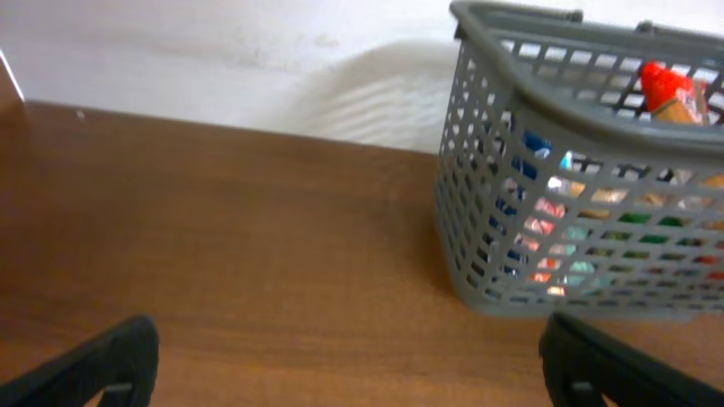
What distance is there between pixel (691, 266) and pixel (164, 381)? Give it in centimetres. 51.4
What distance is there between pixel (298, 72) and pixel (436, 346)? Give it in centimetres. 46.1
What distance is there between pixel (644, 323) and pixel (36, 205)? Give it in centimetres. 78.5
